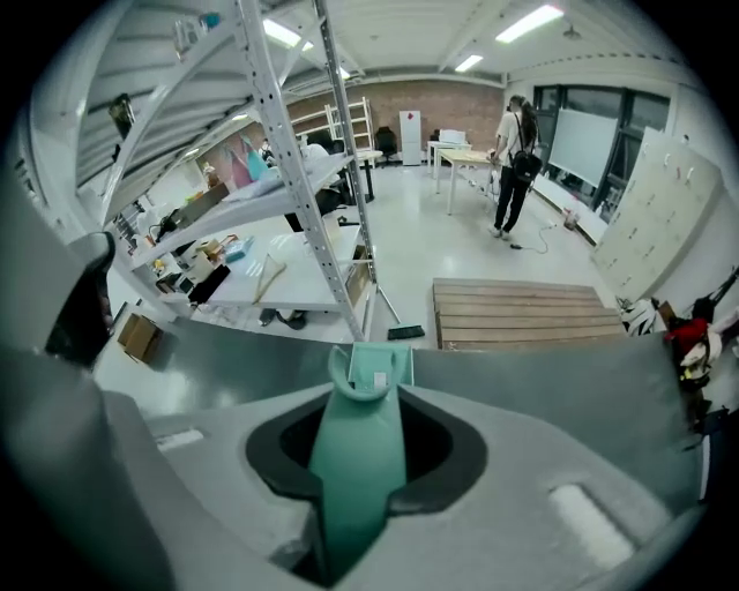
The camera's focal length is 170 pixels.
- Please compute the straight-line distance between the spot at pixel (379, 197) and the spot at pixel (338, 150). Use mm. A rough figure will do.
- 1306mm
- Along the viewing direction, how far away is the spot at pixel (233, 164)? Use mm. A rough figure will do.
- 504mm
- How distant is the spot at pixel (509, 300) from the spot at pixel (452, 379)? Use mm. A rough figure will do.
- 824mm
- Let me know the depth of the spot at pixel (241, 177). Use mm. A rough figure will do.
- 544mm
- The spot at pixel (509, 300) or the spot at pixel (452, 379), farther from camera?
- the spot at pixel (509, 300)
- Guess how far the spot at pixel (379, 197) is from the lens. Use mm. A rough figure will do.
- 2831mm
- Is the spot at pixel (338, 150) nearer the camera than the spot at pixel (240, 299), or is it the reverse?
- the spot at pixel (240, 299)
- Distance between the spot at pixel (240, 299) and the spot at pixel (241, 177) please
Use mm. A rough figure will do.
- 576mm
